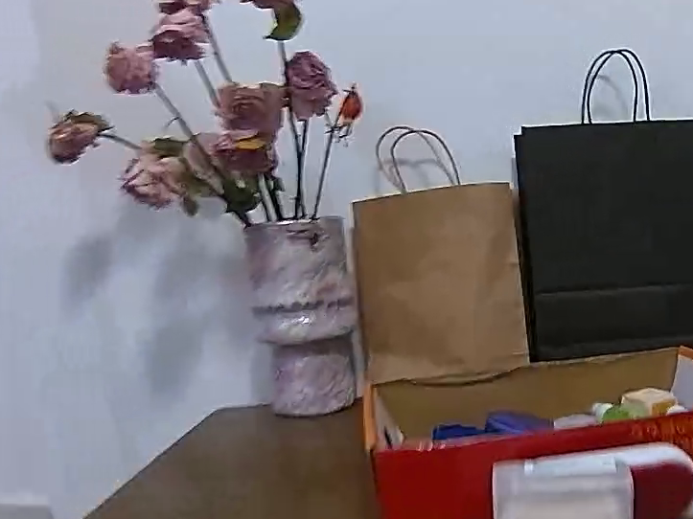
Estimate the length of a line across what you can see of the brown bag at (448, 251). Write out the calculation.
True size ≈ 20.6 cm
Endpoints: (356, 260), (516, 245)
Apparent size = sqrt((516 - 356)^2 + (260 - 245)^2) = 161 px
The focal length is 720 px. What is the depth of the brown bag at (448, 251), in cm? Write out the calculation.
Distance from the camera = focal length * true size / apparent size = 720 * 20.6 / 161 = 92.1 cm
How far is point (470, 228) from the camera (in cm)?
87.4
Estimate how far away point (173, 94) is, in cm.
91.2
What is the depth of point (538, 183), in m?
0.818
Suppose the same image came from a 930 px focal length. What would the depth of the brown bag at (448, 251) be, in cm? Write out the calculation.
Distance from the camera = focal length * true size / apparent size = 930 * 20.6 / 161 = 119.0 cm
